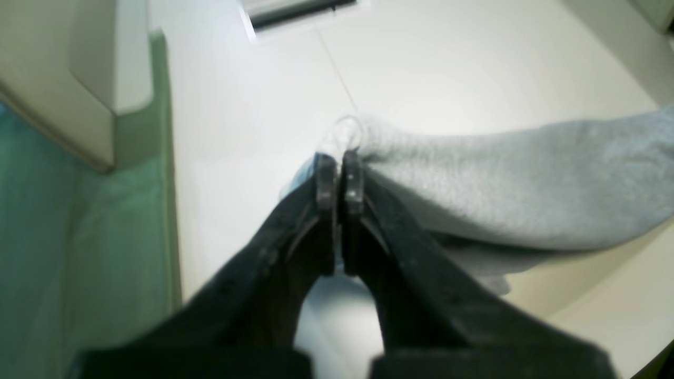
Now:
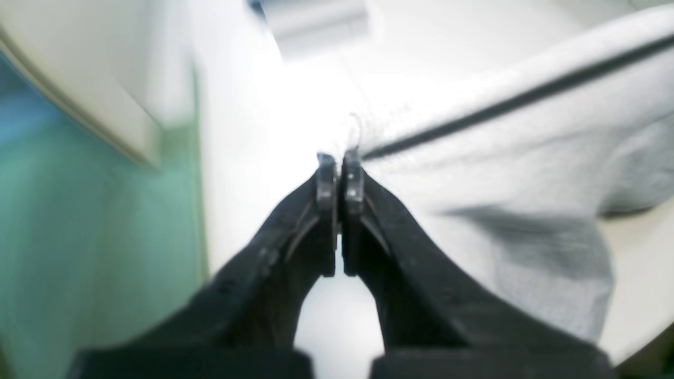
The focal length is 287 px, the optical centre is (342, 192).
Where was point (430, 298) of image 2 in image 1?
on the gripper
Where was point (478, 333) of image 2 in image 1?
on the gripper
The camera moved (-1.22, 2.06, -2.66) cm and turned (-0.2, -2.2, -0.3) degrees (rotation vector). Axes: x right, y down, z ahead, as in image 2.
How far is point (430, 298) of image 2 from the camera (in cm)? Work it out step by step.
In image 1: it moves with the camera, so can't triangulate
Depth by eye ~ 5.5 cm
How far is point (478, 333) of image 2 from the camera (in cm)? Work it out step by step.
In image 1: it moves with the camera, so can't triangulate
Depth by eye ~ 4.7 cm
